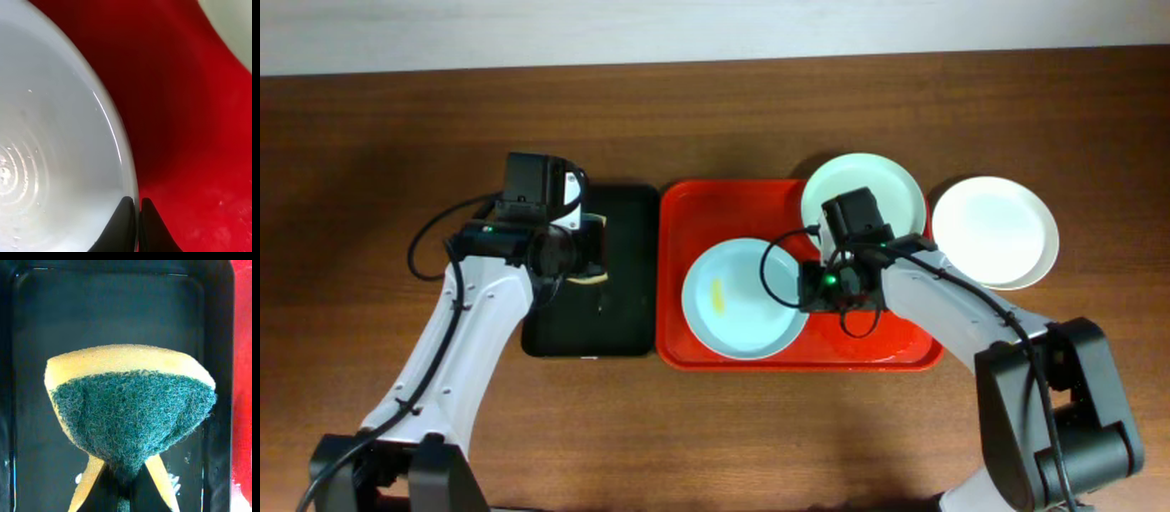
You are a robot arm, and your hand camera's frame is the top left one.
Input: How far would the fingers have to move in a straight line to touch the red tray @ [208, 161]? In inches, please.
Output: Close to 1.5in.
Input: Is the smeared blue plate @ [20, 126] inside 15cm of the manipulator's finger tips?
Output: Yes.
